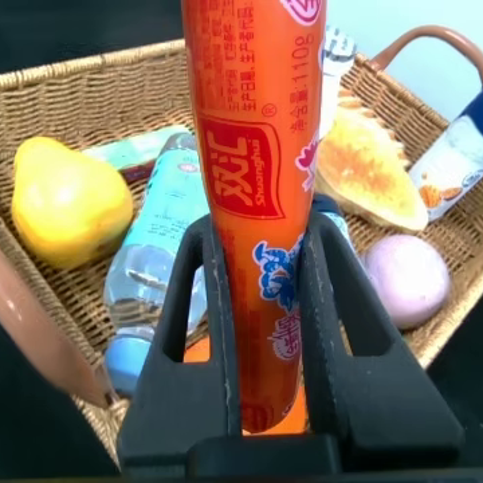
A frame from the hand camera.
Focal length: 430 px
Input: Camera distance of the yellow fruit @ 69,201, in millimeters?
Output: about 230 millimeters
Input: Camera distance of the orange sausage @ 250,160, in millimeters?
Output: about 92 millimeters
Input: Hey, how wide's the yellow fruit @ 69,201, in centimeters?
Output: about 6.6 centimeters
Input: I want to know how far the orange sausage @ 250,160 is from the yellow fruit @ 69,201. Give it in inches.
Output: about 6.4 inches
